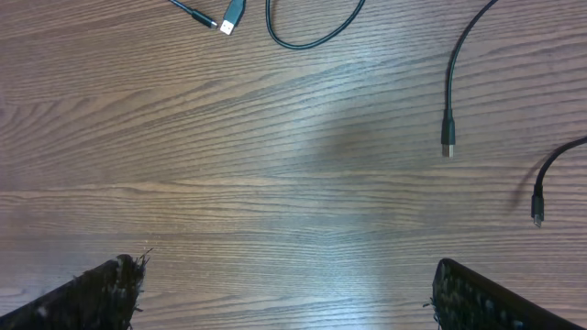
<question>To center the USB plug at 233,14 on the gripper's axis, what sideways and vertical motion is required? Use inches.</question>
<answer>Shift 2.6in to the left and 3.4in up.</answer>
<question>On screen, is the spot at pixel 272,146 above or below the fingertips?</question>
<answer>The spot at pixel 272,146 appears above the fingertips in the 2D image.</answer>
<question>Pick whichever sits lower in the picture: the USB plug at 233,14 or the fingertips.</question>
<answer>The fingertips are lower in the picture.</answer>
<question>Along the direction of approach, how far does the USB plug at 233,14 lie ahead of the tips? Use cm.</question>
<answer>About 29.9cm along the axis.</answer>
